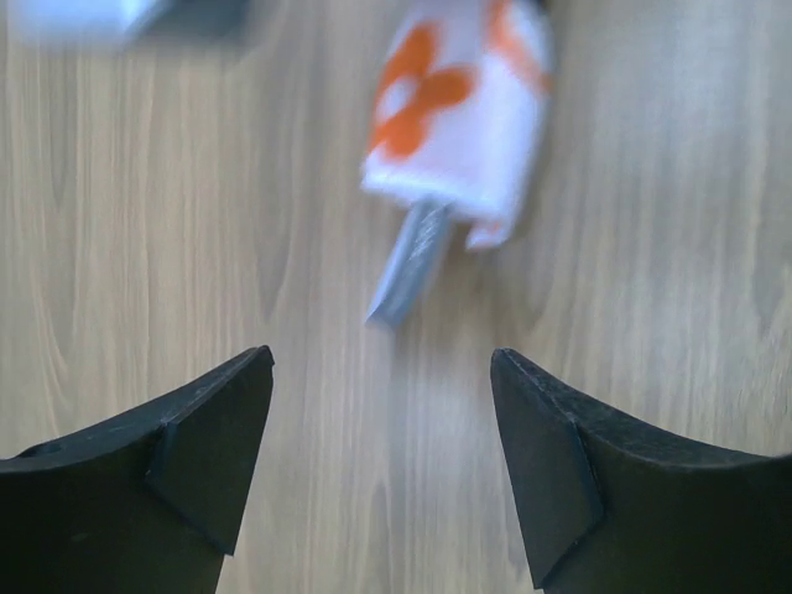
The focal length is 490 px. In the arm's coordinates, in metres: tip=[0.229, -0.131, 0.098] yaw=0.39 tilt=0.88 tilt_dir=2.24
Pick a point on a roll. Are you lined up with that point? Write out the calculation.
Roll: at (458, 111)
Where the gripper would land if lowered vertically: (445, 327)
Offset right in the image ≈ 0.019 m
Offset up in the image ≈ 0.080 m
Image right, in the arm's axes = (cos(yaw), sin(yaw)) = (cos(0.39), sin(0.39)) = (0.925, 0.380)
Image up, in the arm's axes = (-sin(yaw), cos(yaw)) = (-0.380, 0.925)
Move = offset right · image right + offset up · image up = 0.019 · (0.925, 0.380) + 0.080 · (-0.380, 0.925) = (-0.013, 0.081) m
Target = tip + move = (0.229, -0.131) + (-0.013, 0.081) = (0.216, -0.050) m
Distance to move = √((-0.013)² + 0.081²) = 0.082 m
Lined up (within 0.02 m)? 0.082 ≥ 0.02, so no
